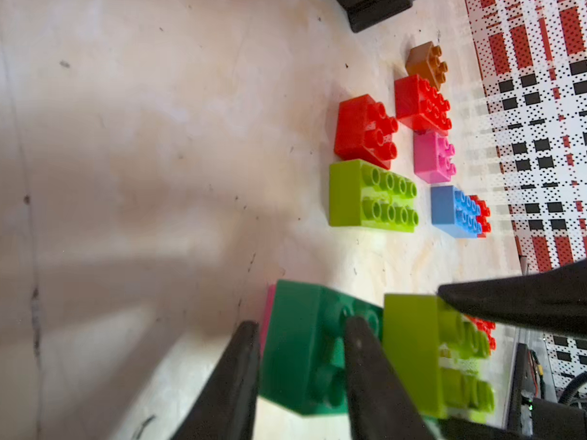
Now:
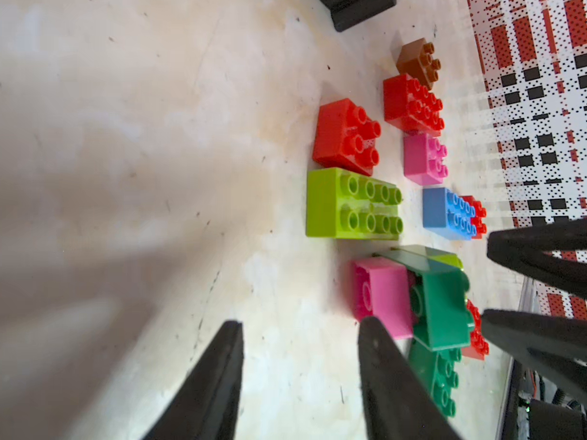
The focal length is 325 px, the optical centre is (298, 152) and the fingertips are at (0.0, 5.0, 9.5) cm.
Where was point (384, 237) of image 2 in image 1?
[402, 229]
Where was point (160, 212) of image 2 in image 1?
[204, 194]
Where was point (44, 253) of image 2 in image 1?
[106, 226]
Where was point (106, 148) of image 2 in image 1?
[158, 131]
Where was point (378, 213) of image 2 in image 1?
[397, 205]
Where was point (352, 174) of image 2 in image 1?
[373, 166]
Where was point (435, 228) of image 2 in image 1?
[443, 225]
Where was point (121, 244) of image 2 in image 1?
[171, 223]
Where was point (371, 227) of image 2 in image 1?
[392, 218]
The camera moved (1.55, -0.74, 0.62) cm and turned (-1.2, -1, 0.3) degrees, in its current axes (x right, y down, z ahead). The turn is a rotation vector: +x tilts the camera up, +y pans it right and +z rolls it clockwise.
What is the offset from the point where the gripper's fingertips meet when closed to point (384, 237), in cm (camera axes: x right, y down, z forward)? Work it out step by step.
Match in image 1: (402, 229)
Lens distortion: small
With the camera's turn undone = (402, 229) rotated by (1.2, 1, -0.3) degrees = (408, 222)
Shift in x = 408 - 384 = 24 px
Pixels from centre = 408 - 298 = 110 px
Depth = (focal length · move right - pixels from centre · move ahead) / shift = (325 · 1.55 - 110 · 0.62) / 24 = (503.75 - 68.2) / 24 = 435.55 / 24 = 18.1 cm
Right of the camera ≈ 4.8 cm
Down from the camera ≈ 4.5 cm
From the fingertips = (right, down, depth) - fingertips = (4.8, 4.5, 18.1) - (0.0, 5.0, 9.5) = (4.8, -0.5, 8.6) cm
Between the fingers? no
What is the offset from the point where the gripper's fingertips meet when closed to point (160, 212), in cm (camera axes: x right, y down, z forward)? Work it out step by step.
Match in image 1: (204, 194)
Lens distortion: small
With the camera's turn undone = (204, 194) rotated by (1.2, 1, -0.3) degrees = (211, 187)
Shift in x = 211 - 160 = 51 px
Pixels from centre = 211 - 298 = -87 px
Depth = (focal length · move right - pixels from centre · move ahead) / shift = (325 · 1.55 - (-87) · 0.62) / 51 = (503.75 - (-53.94)) / 51 = 557.69 / 51 = 10.9 cm
Right of the camera = (x - centre x) · depth / focal length = (160 - 298) · 10.9 / 325 = -4.6 cm
Down from the camera = (y - centre y) · depth / focal length = (212 - 152) · 10.9 / 325 = 2.0 cm
From the fingertips = (right, down, depth) - fingertips = (-4.6, 2.0, 10.9) - (0.0, 5.0, 9.5) = (-4.6, -3.0, 1.4) cm
Between the fingers? no
